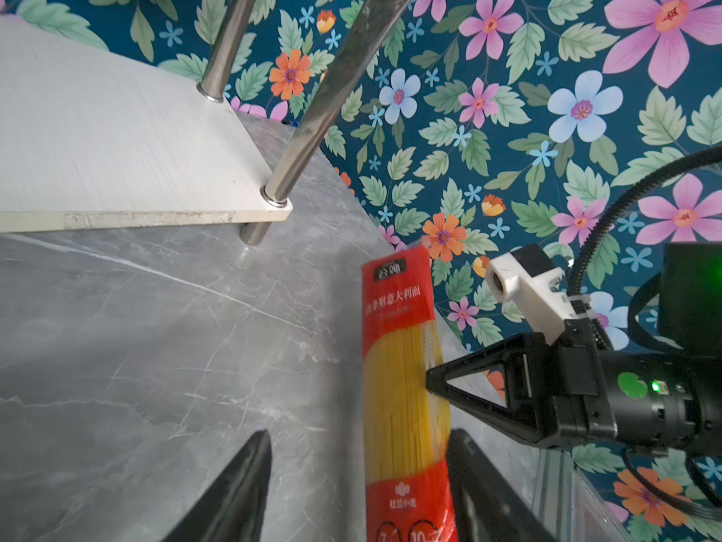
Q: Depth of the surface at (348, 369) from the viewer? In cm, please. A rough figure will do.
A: Somewhere near 34 cm.
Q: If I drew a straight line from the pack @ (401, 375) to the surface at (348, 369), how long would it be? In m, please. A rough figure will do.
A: Roughly 0.11 m in a straight line.
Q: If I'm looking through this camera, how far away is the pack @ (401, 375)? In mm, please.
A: I'd say 241 mm.
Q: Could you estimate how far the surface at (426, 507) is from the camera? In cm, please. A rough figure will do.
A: Close to 19 cm.
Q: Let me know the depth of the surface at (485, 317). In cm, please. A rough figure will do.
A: 57 cm.
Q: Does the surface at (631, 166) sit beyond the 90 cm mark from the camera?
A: no
